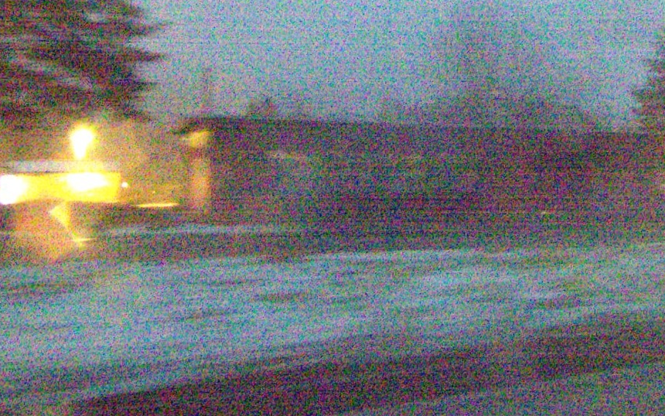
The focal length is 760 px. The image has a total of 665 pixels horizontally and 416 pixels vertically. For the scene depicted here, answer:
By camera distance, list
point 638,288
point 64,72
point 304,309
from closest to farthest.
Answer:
point 304,309 → point 638,288 → point 64,72

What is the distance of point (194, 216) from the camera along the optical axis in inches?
1215

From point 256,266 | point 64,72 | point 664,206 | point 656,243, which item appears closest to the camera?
point 256,266

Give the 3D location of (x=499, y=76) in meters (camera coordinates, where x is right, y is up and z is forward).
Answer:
(10.12, 7.62, 45.20)

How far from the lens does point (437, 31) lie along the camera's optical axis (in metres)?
45.6

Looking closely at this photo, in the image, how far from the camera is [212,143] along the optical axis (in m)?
31.4

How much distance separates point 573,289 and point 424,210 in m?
24.4

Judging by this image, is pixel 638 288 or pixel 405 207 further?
pixel 405 207

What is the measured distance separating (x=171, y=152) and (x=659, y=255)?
5780cm

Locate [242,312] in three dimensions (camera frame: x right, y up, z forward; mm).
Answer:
(-986, -1105, 8653)

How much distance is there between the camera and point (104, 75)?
104 feet

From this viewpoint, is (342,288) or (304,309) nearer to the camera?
(304,309)

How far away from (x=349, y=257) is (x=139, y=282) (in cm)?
487

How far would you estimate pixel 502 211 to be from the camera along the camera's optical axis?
3503 centimetres

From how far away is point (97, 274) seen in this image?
12.3 metres

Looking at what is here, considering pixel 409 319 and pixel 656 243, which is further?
pixel 656 243

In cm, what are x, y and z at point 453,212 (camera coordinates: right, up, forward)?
(551, -18, 3412)

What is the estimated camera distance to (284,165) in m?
39.5

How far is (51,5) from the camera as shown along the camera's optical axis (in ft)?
85.4

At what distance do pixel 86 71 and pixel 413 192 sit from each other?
18.3 m

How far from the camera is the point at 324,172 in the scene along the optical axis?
108 ft

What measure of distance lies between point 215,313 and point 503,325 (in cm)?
317

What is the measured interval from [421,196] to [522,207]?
753 cm
